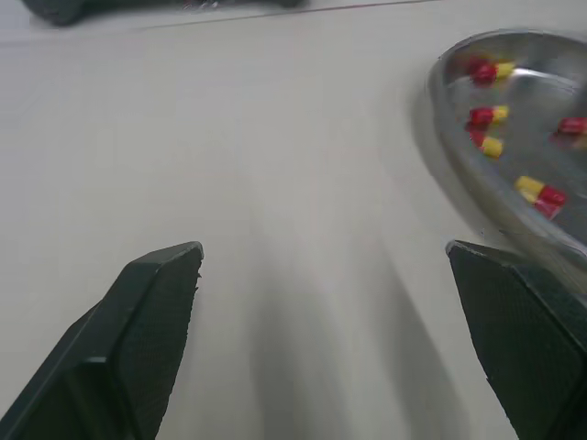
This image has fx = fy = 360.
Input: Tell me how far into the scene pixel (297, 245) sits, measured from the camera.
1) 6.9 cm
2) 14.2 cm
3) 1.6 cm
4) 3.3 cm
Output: 2
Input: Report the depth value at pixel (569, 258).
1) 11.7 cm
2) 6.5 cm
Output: 1
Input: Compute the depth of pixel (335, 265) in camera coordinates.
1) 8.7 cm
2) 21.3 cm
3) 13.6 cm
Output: 3
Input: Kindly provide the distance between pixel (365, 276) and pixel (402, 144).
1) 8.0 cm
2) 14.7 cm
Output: 1
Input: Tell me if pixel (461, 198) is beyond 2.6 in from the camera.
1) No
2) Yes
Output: 2
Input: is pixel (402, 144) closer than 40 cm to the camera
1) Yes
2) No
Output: 1
